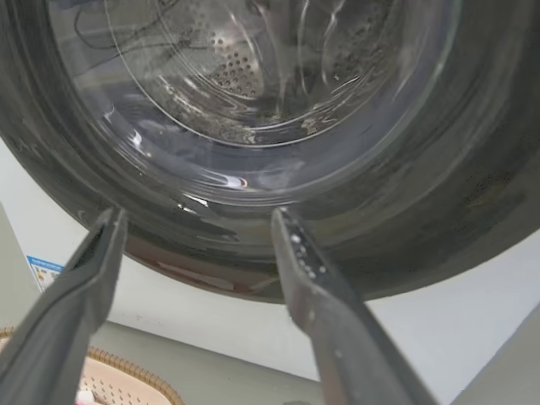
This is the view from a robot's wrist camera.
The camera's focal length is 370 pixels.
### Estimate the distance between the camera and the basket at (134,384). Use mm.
393mm.

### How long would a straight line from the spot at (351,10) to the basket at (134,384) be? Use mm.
Just about 417mm.

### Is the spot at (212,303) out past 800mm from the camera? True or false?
false

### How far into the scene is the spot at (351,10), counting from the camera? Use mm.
Approximately 293mm.

